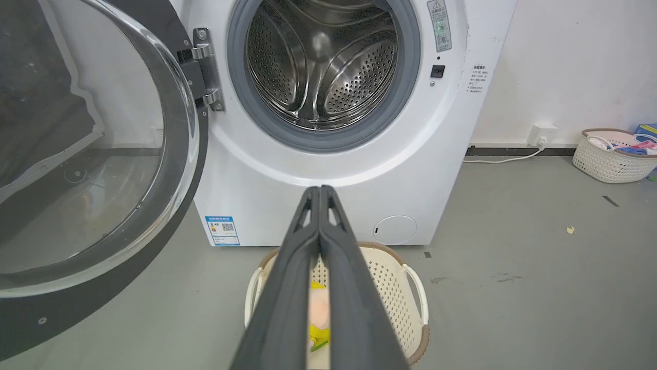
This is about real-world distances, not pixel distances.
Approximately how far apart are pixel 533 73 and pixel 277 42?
38.32 inches

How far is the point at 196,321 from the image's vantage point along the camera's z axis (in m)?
0.55

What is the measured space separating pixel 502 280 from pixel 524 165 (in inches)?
27.48

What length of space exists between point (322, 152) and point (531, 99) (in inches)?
39.79

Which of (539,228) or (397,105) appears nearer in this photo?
(397,105)

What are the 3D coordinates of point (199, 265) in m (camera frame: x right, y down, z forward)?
(-0.335, 0.234, 0.671)

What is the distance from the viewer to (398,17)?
0.40 meters

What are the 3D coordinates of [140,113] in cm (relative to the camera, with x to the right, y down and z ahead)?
(-24.9, -9.0, 33.6)

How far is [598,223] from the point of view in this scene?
78.5cm

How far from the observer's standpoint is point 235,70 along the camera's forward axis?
0.44 metres

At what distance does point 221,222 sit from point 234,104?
30.6cm

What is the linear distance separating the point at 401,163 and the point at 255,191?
0.33 meters

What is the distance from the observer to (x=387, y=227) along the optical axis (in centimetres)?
64.5

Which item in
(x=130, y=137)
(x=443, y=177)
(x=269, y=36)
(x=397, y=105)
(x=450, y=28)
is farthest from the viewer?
(x=269, y=36)

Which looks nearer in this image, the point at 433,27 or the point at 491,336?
the point at 433,27

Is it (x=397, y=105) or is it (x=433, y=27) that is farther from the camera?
(x=397, y=105)

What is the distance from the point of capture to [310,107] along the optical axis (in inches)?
33.90

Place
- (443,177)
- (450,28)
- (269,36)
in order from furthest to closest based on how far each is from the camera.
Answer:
(269,36), (443,177), (450,28)

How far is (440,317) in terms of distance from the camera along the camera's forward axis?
559 mm

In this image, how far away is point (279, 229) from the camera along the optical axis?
64.3cm

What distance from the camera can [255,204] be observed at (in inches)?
23.45

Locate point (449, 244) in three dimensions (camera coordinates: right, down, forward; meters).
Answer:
(0.373, 0.193, 0.734)

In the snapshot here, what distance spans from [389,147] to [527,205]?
2.297ft
